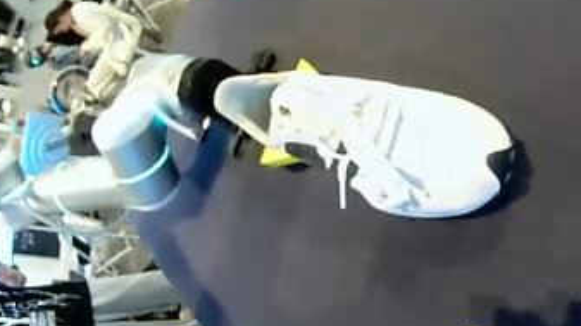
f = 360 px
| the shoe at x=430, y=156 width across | 0.092 meters |
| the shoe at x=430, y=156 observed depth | 0.249 meters |
